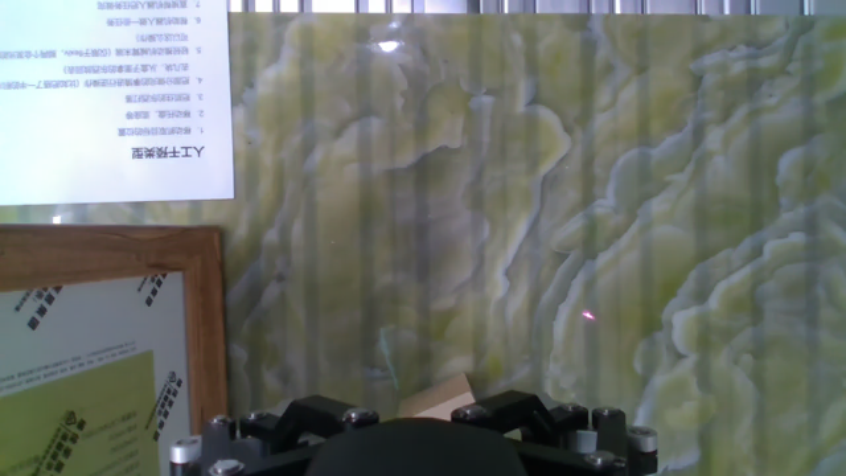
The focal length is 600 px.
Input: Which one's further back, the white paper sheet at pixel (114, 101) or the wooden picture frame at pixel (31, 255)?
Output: The white paper sheet
